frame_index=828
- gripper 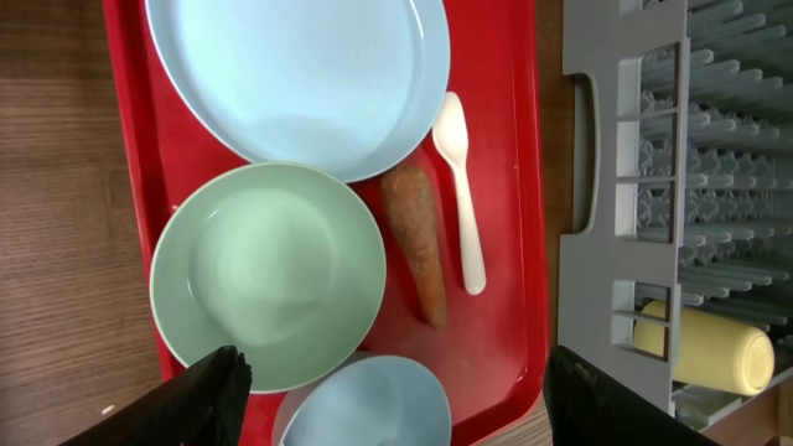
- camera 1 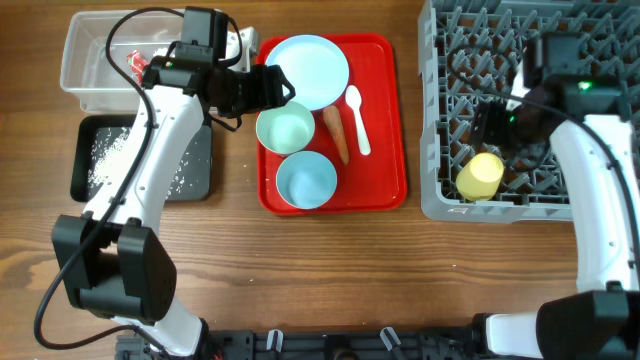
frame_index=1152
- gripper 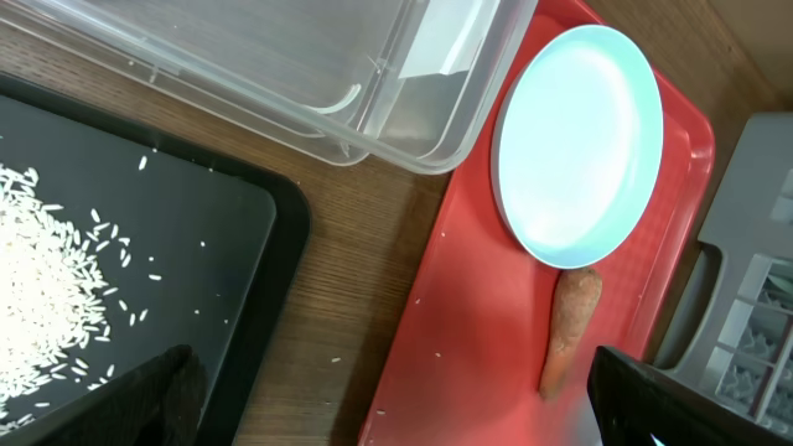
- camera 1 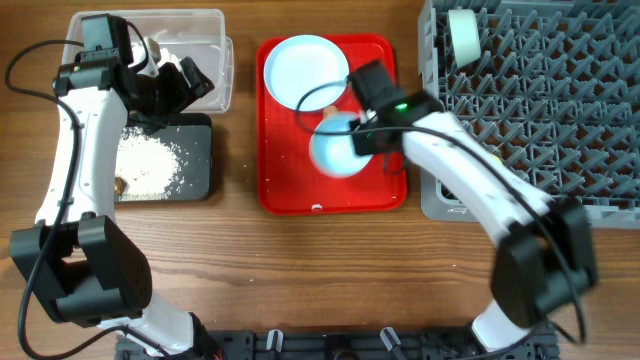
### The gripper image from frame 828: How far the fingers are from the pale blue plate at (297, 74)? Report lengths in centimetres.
20.8 centimetres

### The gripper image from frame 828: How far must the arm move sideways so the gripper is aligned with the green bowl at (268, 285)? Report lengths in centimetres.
Left by 7.8 centimetres

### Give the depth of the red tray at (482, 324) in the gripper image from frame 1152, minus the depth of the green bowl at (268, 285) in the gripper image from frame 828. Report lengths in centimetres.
7.4 centimetres

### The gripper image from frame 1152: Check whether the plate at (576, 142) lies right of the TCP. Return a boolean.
True

